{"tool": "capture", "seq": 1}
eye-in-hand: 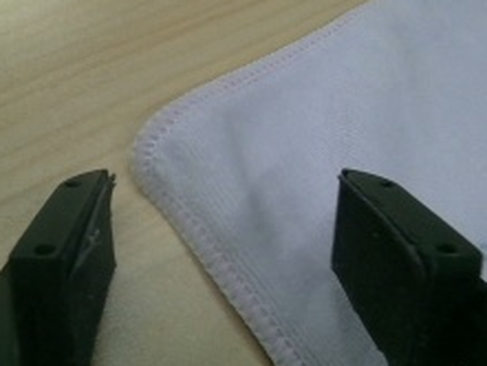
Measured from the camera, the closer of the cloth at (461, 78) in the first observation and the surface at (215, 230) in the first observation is the surface at (215, 230) in the first observation.
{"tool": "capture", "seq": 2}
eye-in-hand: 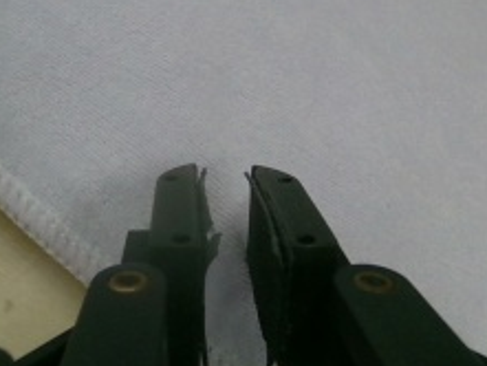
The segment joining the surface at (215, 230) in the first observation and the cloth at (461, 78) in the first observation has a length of 0.114 m.
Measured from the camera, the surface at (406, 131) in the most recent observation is 0.179 m away.
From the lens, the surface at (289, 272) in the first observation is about 0.103 m away.
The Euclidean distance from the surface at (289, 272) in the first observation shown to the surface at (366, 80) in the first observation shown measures 0.083 m.
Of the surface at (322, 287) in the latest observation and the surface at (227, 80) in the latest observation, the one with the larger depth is the surface at (227, 80) in the latest observation.
